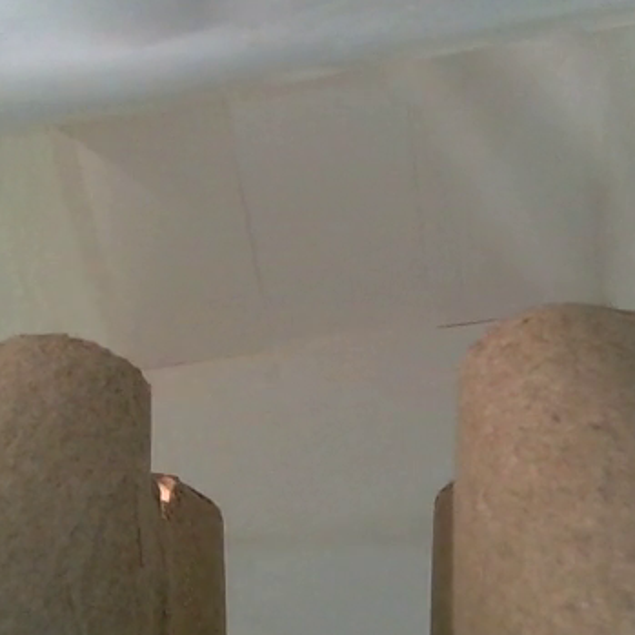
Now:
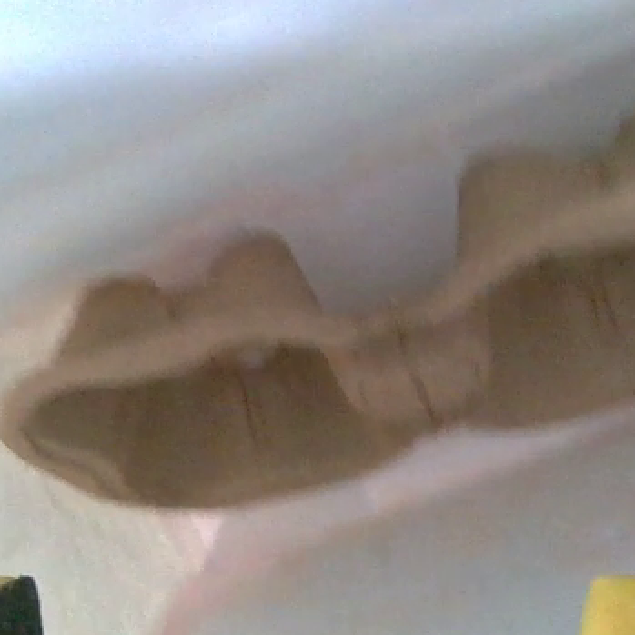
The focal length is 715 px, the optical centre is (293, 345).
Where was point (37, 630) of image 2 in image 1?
on the gripper
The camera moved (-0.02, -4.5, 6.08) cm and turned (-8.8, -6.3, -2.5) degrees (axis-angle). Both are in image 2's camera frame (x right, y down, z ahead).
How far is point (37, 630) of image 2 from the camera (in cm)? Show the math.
Same point in image 1: it moves with the camera, so can't triangulate
Estimated depth ~ 9.4 cm
